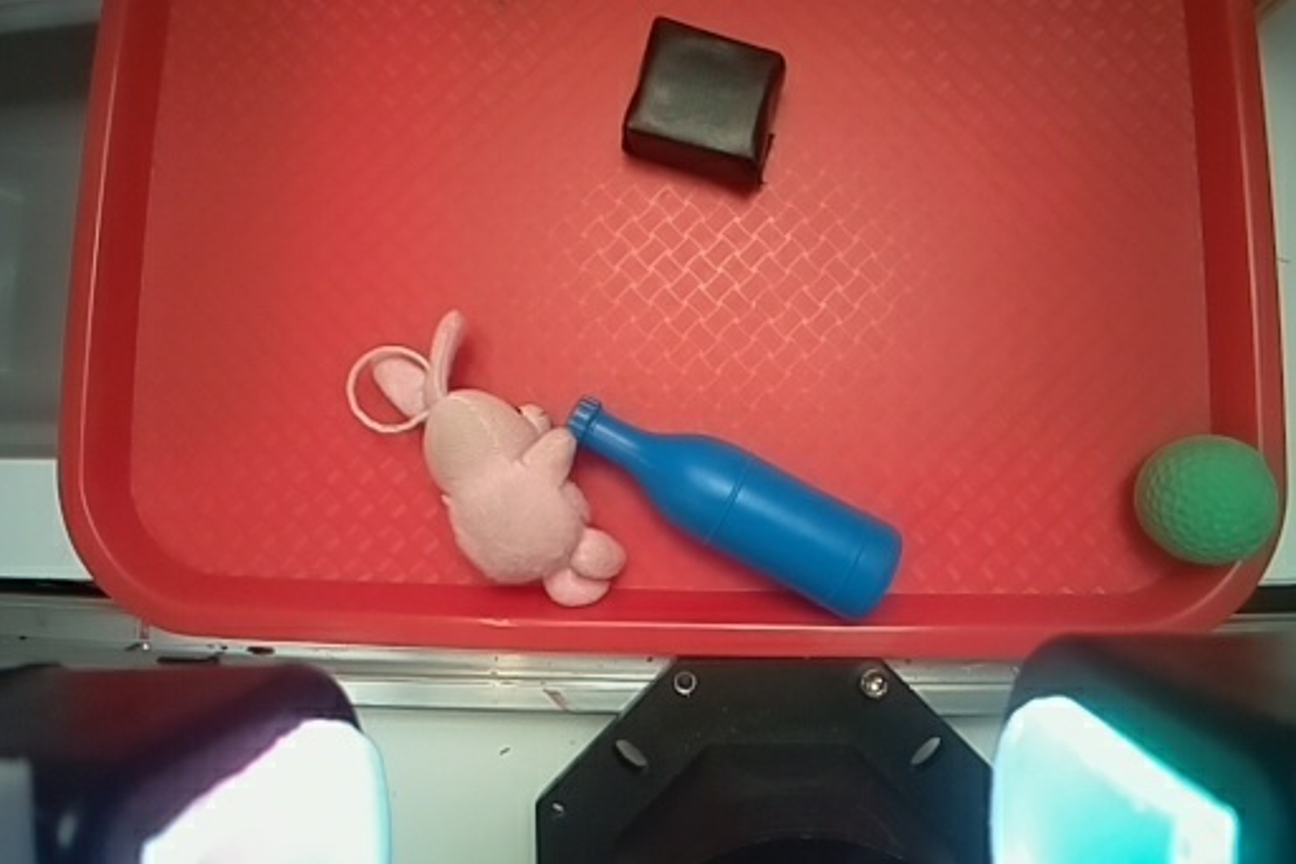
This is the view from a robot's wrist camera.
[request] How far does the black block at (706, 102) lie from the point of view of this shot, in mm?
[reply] 282 mm
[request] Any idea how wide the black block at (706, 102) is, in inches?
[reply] 1.8 in
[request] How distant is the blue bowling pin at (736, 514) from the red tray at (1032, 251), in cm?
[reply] 14.2 cm
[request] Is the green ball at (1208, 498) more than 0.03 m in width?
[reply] yes
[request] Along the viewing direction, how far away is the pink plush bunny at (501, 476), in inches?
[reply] 10.6 in
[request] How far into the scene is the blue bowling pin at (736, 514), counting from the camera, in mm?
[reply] 266 mm
